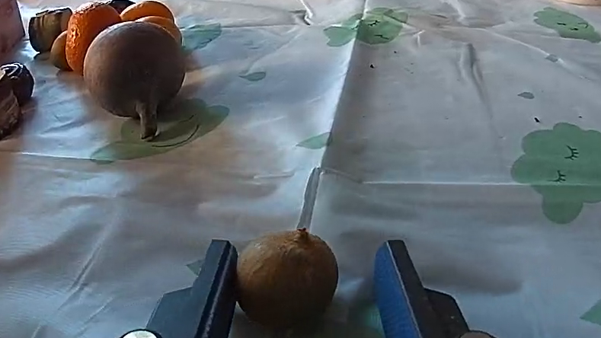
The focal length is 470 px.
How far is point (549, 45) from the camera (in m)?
0.261
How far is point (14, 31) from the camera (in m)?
0.362
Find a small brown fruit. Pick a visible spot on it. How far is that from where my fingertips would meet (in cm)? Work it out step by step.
Where the fingertips would meet: at (306, 260), depth ≈ 12.9 cm
Small brown fruit: at (286, 272), depth ≈ 10.1 cm
Forward = object depth - fingertip depth = 10.1 - 12.9 = -2.8 cm
Right of the fingertips ≈ -0.5 cm
Down from the fingertips ≈ -0.5 cm
Total distance = √(forward² + right² + down²) = √((-2.8)² + (-0.5)² + (-0.5)²) = 2.9 cm
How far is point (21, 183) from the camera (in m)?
0.174
